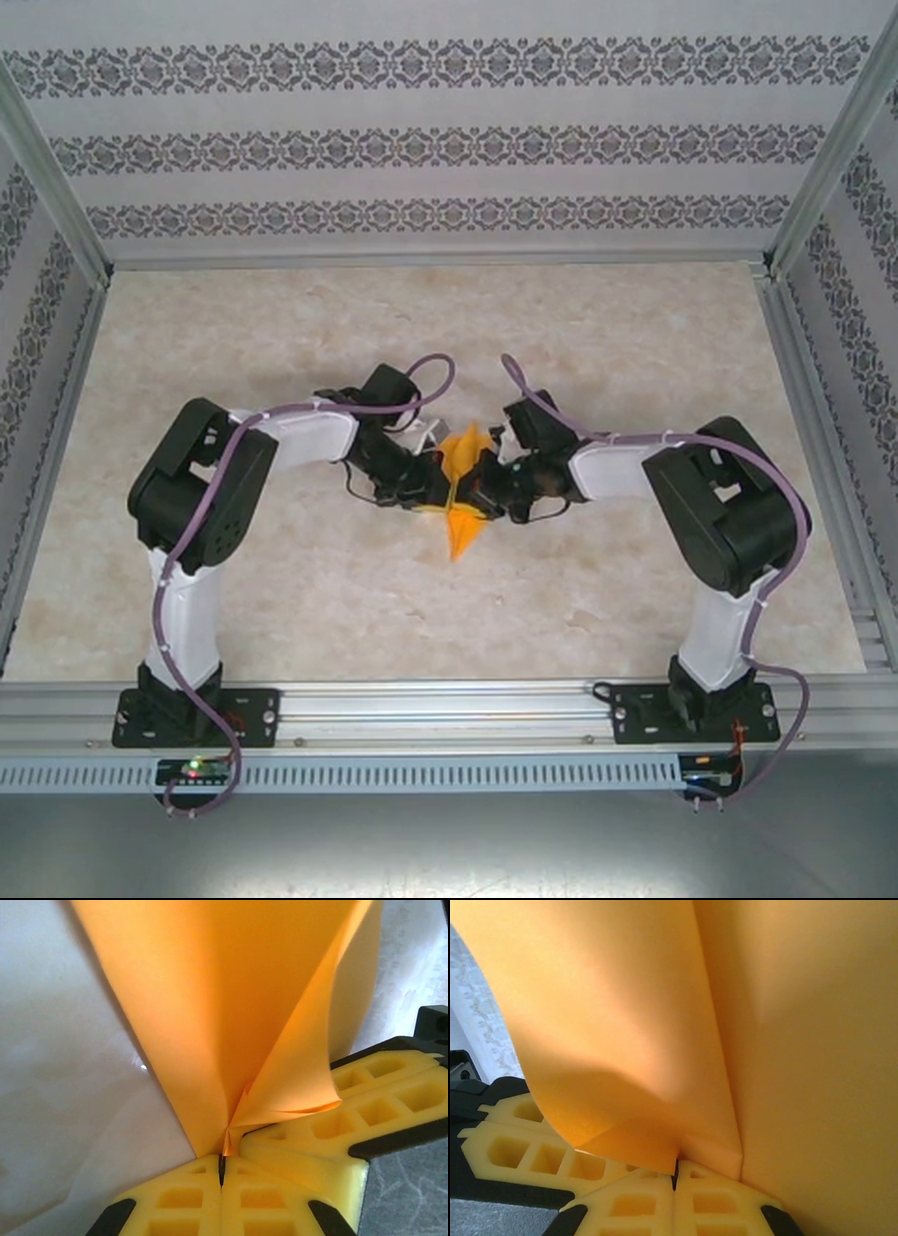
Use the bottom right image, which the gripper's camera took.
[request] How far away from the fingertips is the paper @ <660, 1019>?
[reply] 0.056 m
